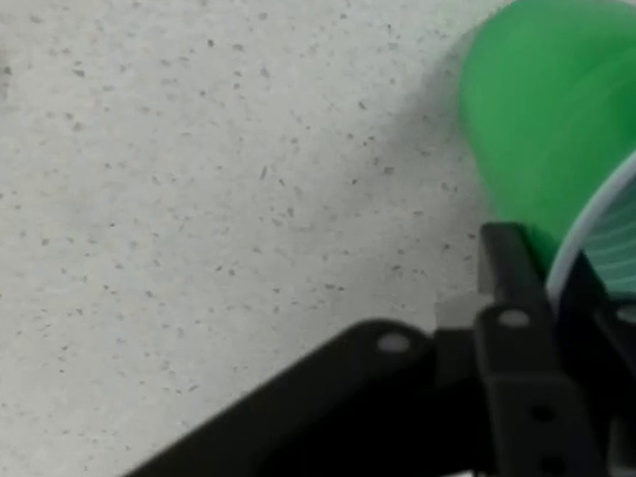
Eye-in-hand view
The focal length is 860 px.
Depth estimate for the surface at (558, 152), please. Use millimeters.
160mm
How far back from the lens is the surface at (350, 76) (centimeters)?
26.6cm
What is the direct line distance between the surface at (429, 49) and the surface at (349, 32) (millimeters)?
25mm
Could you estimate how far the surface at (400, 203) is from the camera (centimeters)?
29.8cm
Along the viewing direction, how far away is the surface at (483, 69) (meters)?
0.232m
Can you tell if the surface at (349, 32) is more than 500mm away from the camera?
Nope
